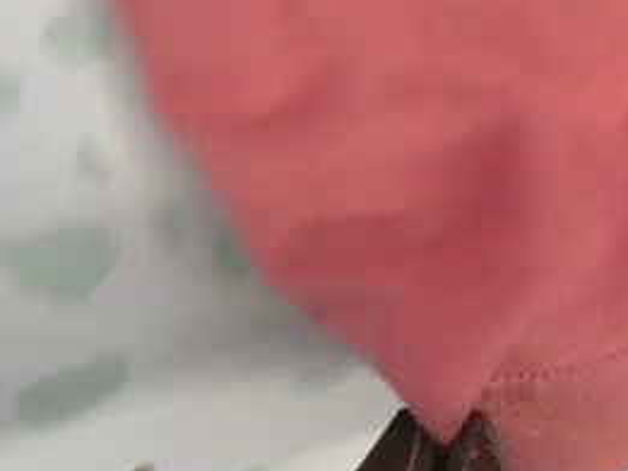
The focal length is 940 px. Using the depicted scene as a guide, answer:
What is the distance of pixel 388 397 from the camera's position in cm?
20.3

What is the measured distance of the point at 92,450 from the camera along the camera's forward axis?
0.626 ft

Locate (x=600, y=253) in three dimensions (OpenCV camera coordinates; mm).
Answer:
(59, 4, 187)

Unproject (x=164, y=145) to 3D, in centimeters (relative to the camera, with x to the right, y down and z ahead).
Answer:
(-2.5, -1.5, 17.1)

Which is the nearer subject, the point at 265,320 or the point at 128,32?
the point at 128,32

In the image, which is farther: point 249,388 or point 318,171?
point 249,388

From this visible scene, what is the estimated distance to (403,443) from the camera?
0.123 m

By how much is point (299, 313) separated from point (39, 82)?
0.063 meters

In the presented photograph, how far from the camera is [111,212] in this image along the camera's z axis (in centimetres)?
17.4

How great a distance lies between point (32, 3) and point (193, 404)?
8.0 cm

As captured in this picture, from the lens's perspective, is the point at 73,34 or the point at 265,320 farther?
the point at 265,320

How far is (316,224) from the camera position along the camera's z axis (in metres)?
0.175

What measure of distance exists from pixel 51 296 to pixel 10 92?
0.121 ft

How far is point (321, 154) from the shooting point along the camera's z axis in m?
0.172

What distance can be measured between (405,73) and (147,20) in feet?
0.146

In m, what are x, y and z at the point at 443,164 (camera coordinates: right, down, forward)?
(0.025, -0.013, 0.177)

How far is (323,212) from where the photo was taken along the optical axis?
17.5 cm

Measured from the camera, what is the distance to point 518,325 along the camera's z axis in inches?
7.10

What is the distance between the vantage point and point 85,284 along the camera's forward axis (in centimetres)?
17.8

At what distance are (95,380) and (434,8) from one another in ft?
0.307
